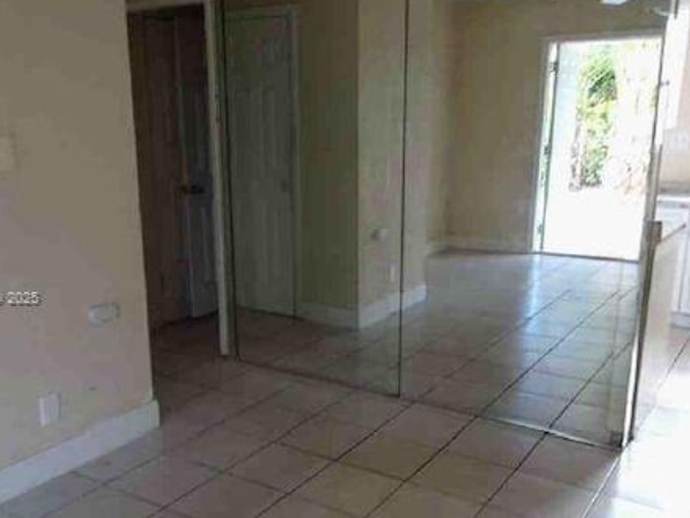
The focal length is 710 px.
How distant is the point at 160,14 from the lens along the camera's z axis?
4.46 m

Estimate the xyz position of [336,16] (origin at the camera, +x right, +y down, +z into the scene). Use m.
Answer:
(-0.05, -1.37, 4.13)

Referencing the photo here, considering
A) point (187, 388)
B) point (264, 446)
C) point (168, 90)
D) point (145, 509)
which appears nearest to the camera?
point (145, 509)

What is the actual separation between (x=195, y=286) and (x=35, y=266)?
2.37m

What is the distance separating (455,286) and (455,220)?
0.37 metres

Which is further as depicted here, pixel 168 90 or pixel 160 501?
pixel 168 90

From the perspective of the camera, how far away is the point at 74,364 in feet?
9.18

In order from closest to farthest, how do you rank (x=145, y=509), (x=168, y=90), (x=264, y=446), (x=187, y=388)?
(x=145, y=509), (x=264, y=446), (x=187, y=388), (x=168, y=90)

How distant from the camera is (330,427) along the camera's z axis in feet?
10.7

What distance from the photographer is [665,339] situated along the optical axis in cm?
366

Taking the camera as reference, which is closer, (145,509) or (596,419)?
(145,509)

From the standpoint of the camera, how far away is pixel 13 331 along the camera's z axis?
99.8 inches

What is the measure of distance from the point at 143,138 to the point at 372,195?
152 cm

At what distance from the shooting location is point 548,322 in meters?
3.73

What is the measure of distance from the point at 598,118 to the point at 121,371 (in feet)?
7.78

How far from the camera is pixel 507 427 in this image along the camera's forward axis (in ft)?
10.7

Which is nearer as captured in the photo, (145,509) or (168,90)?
(145,509)

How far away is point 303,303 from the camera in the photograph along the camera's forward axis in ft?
14.7

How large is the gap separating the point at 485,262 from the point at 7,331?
7.64 ft

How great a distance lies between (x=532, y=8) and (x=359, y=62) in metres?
1.04

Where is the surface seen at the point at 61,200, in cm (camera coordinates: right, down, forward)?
(-107, -22, 267)

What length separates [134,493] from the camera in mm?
2647

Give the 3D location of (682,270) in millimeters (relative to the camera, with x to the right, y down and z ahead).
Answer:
(2229, 82, 4761)
